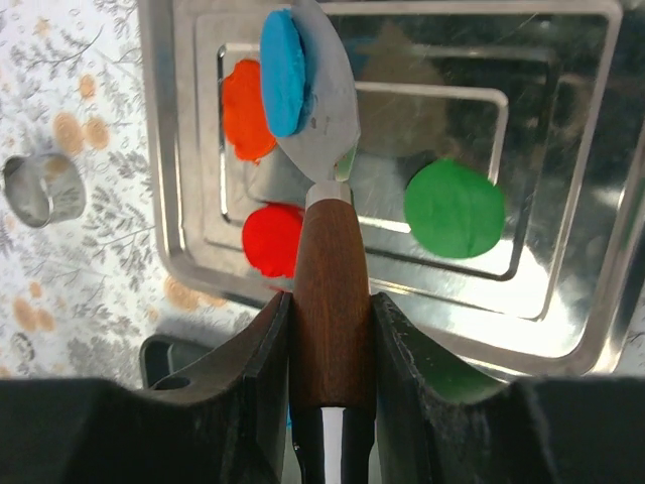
<question>Planning a pinch grasp on the brown wooden handle: how wide is it? Answer in a sentence.</question>
<answer>It's about 22 millimeters across.</answer>
<question>Please compare the ragged blue dough scrap located at x=281, y=50 and the brown wooden handle and say which is nearer to the camera. Answer in a sentence.</question>
<answer>It looks like the brown wooden handle is nearer.</answer>
